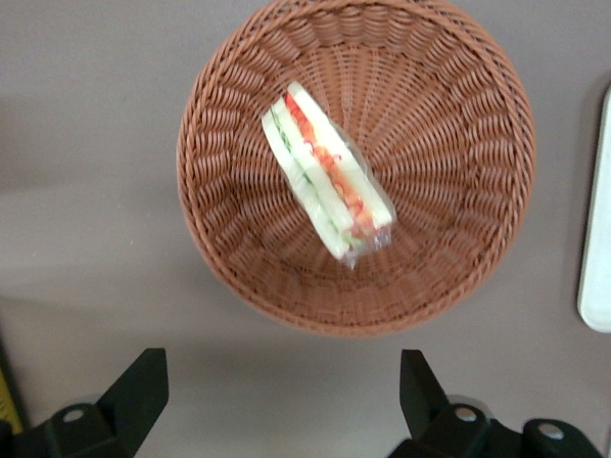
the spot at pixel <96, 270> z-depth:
41.7 cm.
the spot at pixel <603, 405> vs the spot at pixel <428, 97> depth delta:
11.0 cm.
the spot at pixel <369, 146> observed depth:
35.3 cm.
